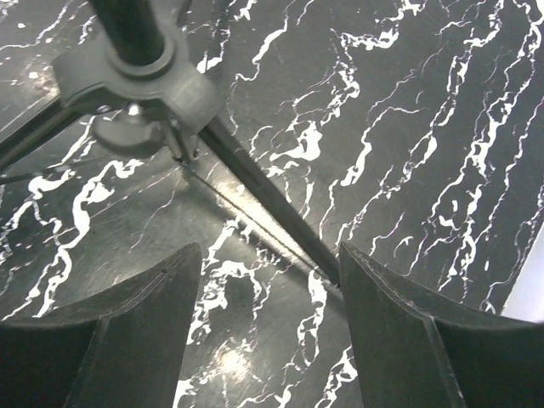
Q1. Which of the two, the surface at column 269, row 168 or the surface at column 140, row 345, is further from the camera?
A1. surface at column 269, row 168

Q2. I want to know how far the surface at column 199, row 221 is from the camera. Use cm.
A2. 30.5

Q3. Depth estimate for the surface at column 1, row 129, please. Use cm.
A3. 29.0

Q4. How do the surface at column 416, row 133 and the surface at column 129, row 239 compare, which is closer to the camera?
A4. surface at column 129, row 239

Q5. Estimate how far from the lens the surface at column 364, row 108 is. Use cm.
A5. 34.1

